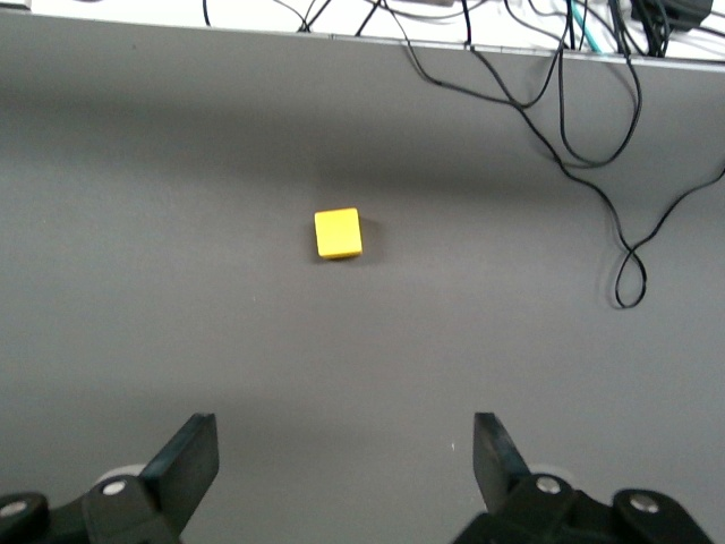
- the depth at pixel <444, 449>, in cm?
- 54.5 centimeters.
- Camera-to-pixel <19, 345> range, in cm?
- 55.1 centimeters.
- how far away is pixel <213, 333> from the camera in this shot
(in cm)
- 55.2 centimeters.
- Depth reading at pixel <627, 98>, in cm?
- 56.4 centimeters.
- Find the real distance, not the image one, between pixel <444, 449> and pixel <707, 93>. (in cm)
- 57.1 centimeters.
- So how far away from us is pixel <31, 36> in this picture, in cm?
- 56.7 centimeters.
